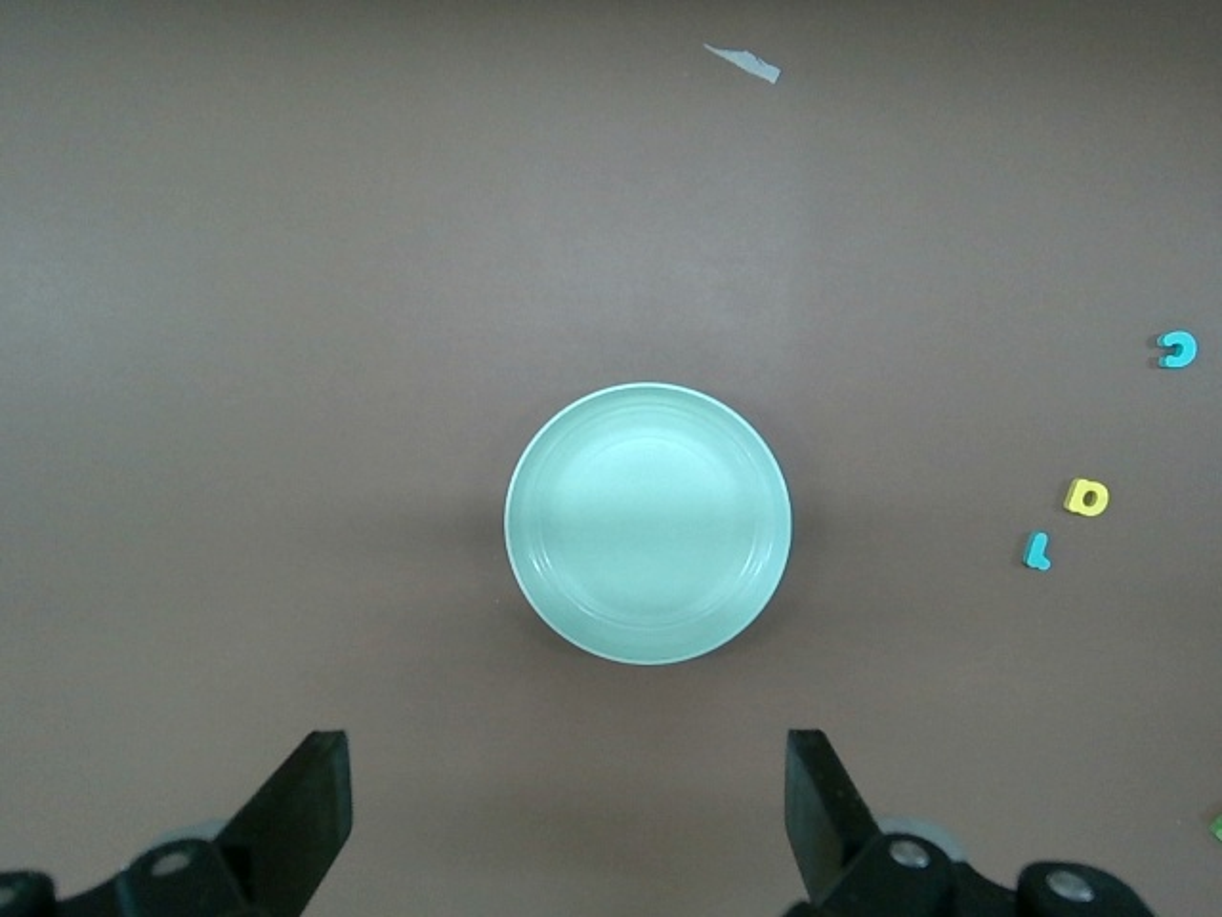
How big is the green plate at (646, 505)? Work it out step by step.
Physical size ≈ 19.6 cm
Edge pixels: (505, 524), (789, 524)
Apparent size = 789 − 505 = 284 px
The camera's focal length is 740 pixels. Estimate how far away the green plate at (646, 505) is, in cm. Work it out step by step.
Distance = focal length × physical size ÷ apparent size = 740 × 19.6 ÷ 284 = 51.1 cm
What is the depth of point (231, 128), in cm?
51.6
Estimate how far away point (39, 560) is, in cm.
56.0
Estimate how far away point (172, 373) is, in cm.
53.8
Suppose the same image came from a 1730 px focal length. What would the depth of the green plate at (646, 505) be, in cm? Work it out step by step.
Distance = focal length × physical size ÷ apparent size = 1730 × 19.6 ÷ 284 = 119.4 cm
